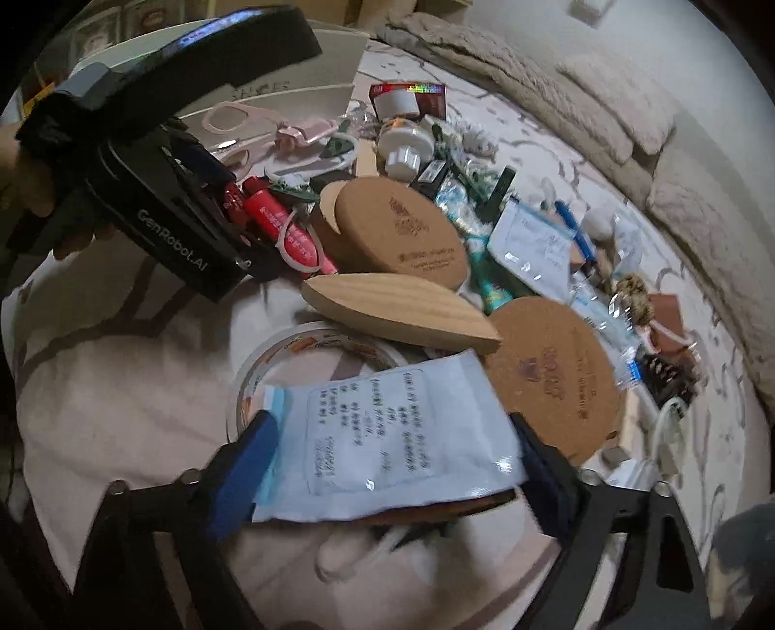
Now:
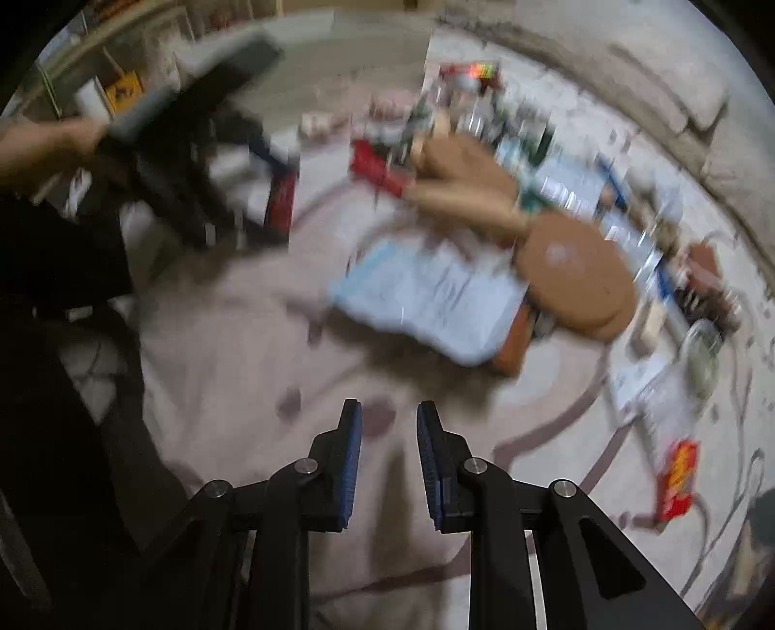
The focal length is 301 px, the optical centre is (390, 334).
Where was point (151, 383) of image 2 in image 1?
out of view
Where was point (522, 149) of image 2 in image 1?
[468, 197]
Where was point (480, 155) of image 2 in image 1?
[419, 211]
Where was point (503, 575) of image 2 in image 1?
on the gripper
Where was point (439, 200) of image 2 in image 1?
[356, 307]
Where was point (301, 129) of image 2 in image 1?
hidden
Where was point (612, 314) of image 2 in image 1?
[590, 441]
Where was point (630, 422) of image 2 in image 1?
hidden
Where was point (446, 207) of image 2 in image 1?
[368, 318]
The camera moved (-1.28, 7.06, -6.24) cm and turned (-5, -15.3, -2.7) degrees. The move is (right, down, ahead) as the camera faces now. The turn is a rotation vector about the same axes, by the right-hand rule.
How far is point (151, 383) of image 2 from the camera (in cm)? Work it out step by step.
Same point in image 1: out of view, so can't triangulate
Depth by eye ≈ 15.7 cm
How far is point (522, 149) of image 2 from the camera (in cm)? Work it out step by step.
Same point in image 1: (468, 197)
Lens distortion: too large to triangulate
Depth by eye ≈ 26.3 cm
